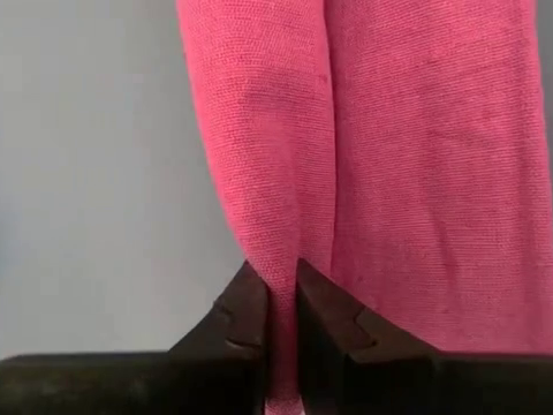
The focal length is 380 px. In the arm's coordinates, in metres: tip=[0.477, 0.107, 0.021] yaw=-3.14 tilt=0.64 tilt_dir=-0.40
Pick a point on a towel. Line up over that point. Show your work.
Towel: pixel (280, 271)
Spot straight below the gripper: (314, 256)
Error right in the picture: about 0.008 m, ignoring height (the point only appears left of the landing spot because of the viewpoint)
Error up in the picture: about 0.005 m, ignoring height (the point only appears below the landing spot because of the viewpoint)
Picture right, in the arm's axes = (cos(yaw), sin(yaw)) = (cos(-3.14), sin(-3.14)) = (-1.000, -0.002)
Picture up, in the arm's axes = (-sin(yaw), cos(yaw)) = (0.002, -1.000)
Move = error right * picture right + error up * picture up = 0.008 * (-1.000, -0.002) + 0.005 * (0.002, -1.000) = (-0.008, -0.005) m
Goal = tip + move = (0.477, 0.107) + (-0.008, -0.005) = (0.469, 0.102) m
Distance to move = sqrt((-0.008)^2 + (-0.005)^2) = 0.009 m
Already lined up (within 0.02 m)? 0.009 < 0.02, so yes
